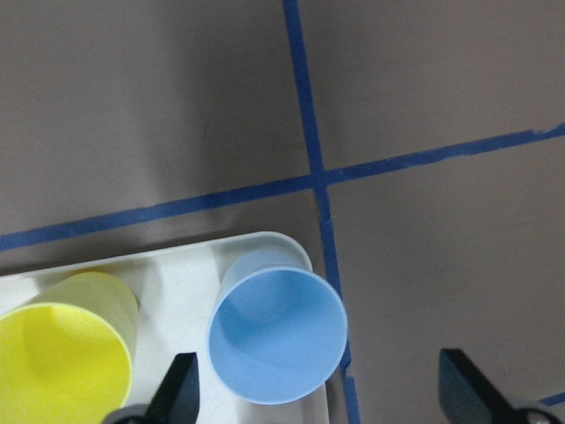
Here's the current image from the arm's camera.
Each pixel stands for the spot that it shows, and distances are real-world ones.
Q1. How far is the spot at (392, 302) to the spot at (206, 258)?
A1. about 14.9 centimeters

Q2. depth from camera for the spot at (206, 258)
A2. about 28.7 centimeters

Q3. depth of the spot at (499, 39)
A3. about 30.0 centimeters

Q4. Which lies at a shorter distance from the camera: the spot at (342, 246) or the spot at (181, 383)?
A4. the spot at (181, 383)

